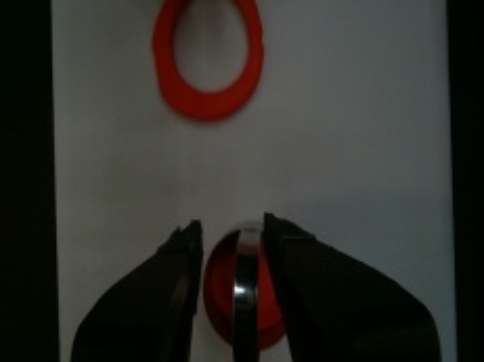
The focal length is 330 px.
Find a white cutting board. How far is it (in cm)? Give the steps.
Pixel: (342, 137)
Edges: (57, 164), (449, 155)
Size in the image = sqrt((449 - 57)^2 + (164 - 155)^2) = 392 px
Real size ≈ 27.1 cm
Depth = focal length * real size / size in the image = 330 * 27.1 / 392 = 22.8 cm
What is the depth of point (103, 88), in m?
0.240
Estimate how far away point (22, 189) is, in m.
0.250
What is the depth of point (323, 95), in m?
0.219
